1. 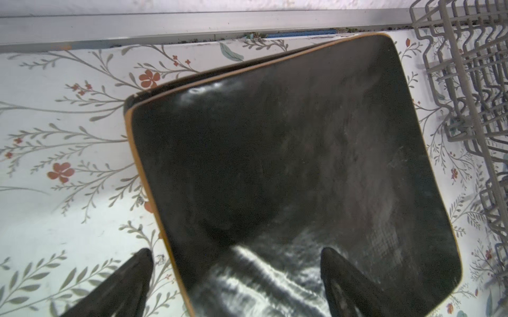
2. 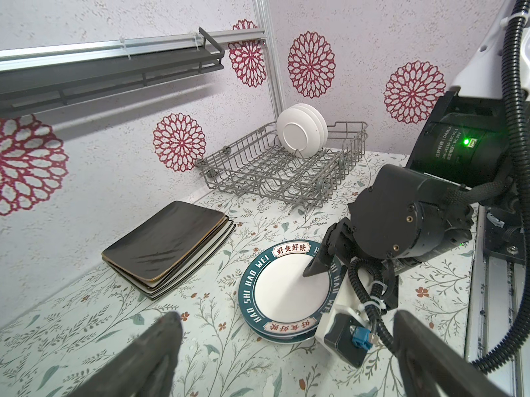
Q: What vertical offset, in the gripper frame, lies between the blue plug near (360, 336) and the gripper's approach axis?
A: down 11.8 cm
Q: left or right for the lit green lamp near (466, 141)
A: right
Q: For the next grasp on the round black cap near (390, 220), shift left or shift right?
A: right
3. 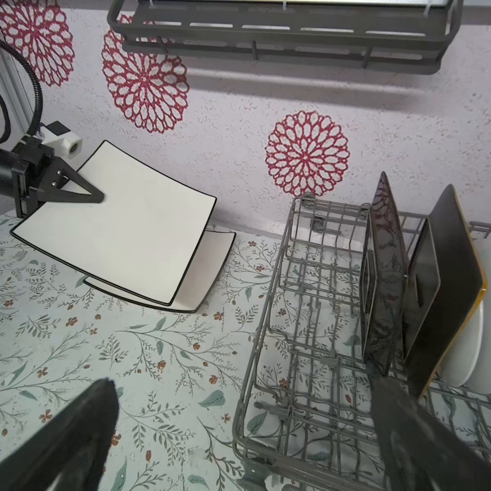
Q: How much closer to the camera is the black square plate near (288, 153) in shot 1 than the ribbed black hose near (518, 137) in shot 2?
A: 3.6 cm
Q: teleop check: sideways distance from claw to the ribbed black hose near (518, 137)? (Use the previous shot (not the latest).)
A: right 15.8 cm
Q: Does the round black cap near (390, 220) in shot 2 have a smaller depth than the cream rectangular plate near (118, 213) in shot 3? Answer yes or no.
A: yes
